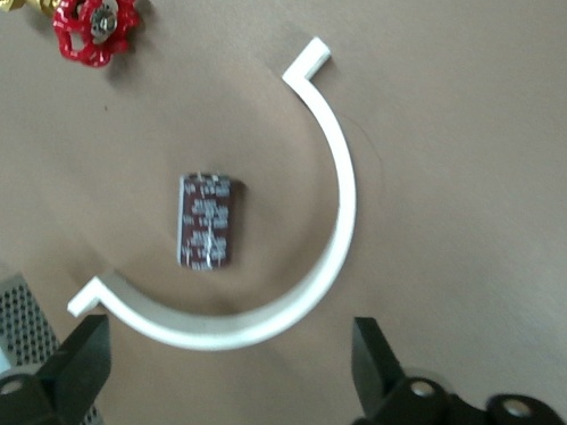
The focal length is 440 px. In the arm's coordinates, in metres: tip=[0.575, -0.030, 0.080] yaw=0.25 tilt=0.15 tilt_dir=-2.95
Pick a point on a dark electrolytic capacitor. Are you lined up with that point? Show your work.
Dark electrolytic capacitor: at (205, 193)
Spot straight below the gripper: (262, 274)
Offset right in the picture: about -0.024 m
Offset up in the picture: about 0.049 m
Picture right, in the arm's axes = (cos(yaw), sin(yaw)) = (cos(0.25), sin(0.25)) = (0.969, 0.247)
Picture up, in the arm's axes = (-sin(yaw), cos(yaw)) = (-0.247, 0.969)
Move = offset right * picture right + offset up * picture up = -0.024 * (0.969, 0.247) + 0.049 * (-0.247, 0.969) = (-0.035, 0.042) m
New position = tip + move = (0.575, -0.030) + (-0.035, 0.042) = (0.540, 0.012) m
Distance to move = sqrt((-0.035)^2 + 0.042^2) = 0.055 m
Lined up (within 0.02 m)? 0.055 >= 0.02, so no
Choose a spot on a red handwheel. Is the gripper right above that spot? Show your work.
Red handwheel: at (93, 18)
Spot straight below the gripper: (262, 274)
Offset right in the picture: about -0.074 m
Offset up in the picture: about 0.135 m
Picture right, in the arm's axes = (cos(yaw), sin(yaw)) = (cos(0.25), sin(0.25)) = (0.969, 0.247)
Picture up, in the arm's axes = (-sin(yaw), cos(yaw)) = (-0.247, 0.969)
Move = offset right * picture right + offset up * picture up = -0.074 * (0.969, 0.247) + 0.135 * (-0.247, 0.969) = (-0.105, 0.113) m
New position = tip + move = (0.575, -0.030) + (-0.105, 0.113) = (0.470, 0.083) m
Distance to move = sqrt((-0.105)^2 + 0.113^2) = 0.154 m
Lined up (within 0.02 m)? 0.154 >= 0.02, so no
